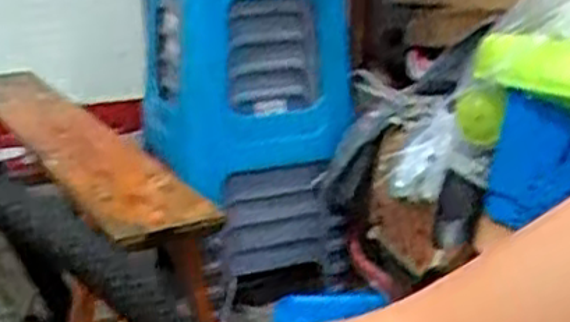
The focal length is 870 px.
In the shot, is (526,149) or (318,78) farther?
(318,78)

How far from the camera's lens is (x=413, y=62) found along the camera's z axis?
6.319 ft

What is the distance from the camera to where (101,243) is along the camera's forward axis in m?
1.108

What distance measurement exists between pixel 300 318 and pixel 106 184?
63.3 cm

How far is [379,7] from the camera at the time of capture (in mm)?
2375

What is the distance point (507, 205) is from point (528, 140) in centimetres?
8.7

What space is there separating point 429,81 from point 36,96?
3.248ft

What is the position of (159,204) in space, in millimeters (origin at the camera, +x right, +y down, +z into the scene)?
(-181, 62, 1248)

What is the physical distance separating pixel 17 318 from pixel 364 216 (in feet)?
2.980

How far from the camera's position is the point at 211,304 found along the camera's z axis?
1823 mm

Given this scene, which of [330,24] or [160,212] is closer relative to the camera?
[160,212]

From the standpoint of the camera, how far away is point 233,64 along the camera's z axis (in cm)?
166.3

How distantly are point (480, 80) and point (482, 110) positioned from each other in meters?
0.042

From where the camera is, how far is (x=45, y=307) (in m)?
1.077

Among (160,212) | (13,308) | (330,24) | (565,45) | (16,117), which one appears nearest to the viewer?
(565,45)

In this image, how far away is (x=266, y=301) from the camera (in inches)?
72.49

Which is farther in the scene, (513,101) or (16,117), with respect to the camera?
(16,117)

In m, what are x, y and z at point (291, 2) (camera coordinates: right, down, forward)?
(0.013, -0.311, 1.728)

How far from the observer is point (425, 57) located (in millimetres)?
1945

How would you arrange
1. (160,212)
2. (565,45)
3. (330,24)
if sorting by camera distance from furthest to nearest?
(330,24) > (160,212) > (565,45)

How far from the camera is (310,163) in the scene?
1769 millimetres

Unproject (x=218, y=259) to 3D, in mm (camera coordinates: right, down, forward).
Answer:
(-136, 201, 1757)

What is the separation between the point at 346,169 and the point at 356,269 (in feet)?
0.978
